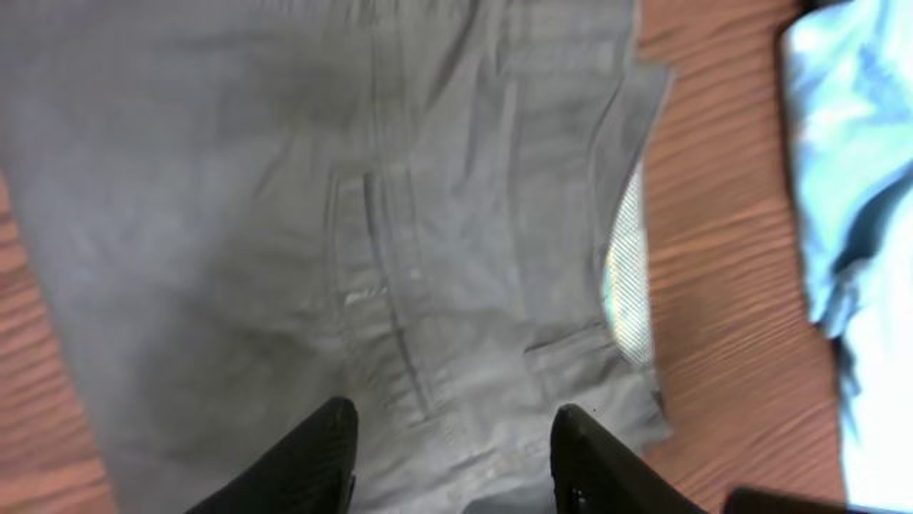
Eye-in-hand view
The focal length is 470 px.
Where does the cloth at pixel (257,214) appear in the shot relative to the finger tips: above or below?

above

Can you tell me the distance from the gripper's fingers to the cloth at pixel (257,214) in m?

0.155

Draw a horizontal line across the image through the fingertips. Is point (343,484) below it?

yes

